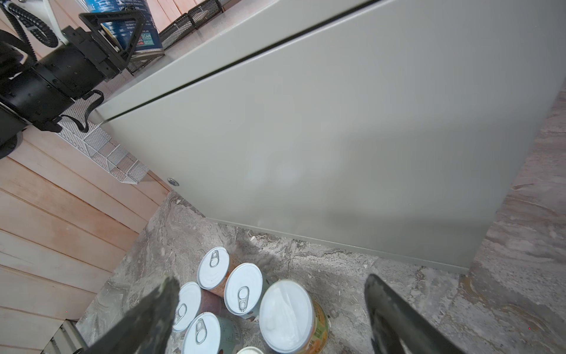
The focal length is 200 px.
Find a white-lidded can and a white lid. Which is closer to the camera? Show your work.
White-lidded can: pixel (246, 286), depth ≈ 32.9 cm
White lid: pixel (286, 309), depth ≈ 25.7 cm
Compare the depths: 25.7 < 32.9
Answer: white lid
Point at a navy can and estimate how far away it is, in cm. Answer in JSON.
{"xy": [121, 28], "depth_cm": 29.9}
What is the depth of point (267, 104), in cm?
17.9
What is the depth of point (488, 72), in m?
0.11
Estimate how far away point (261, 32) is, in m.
0.13
